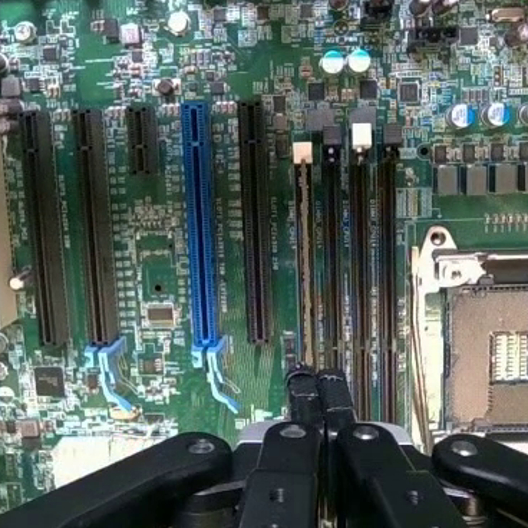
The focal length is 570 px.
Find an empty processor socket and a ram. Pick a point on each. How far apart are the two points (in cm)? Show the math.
Empty processor socket: at (512, 343), depth: about 21.3 cm
Ram: at (306, 264), depth: about 21.3 cm
Gap across the image: about 8.4 cm
Depth gap = 21.3 - 21.3 = 0.0 cm
Straight-line distance = sqrt(gap across the image^2 + depth gap^2) = sqrt(8.4^2 + 0.0^2) = 8.4 cm
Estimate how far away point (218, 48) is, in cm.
20.7
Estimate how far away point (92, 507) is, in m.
0.083
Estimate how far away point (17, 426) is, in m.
0.230
